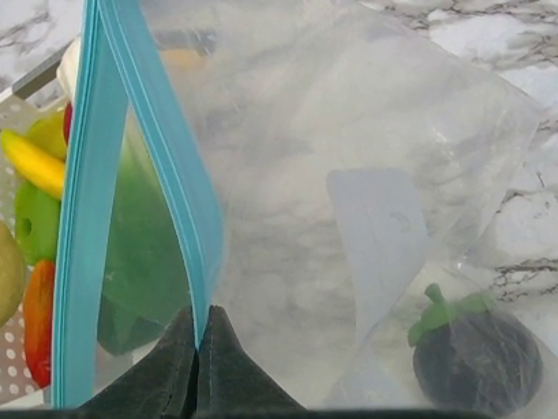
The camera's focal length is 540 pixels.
How much further from the camera does point x=21, y=96 appear to be than point x=103, y=58?
around 35.7 cm
Say which is nearer to the lens: point x=108, y=15 or point x=385, y=298.
point x=108, y=15
Of point x=513, y=403 and point x=344, y=219, which one is farther from the camera?
point x=344, y=219
Give an estimate of the distance between point x=513, y=403 and point x=108, y=15.
around 30.4 cm
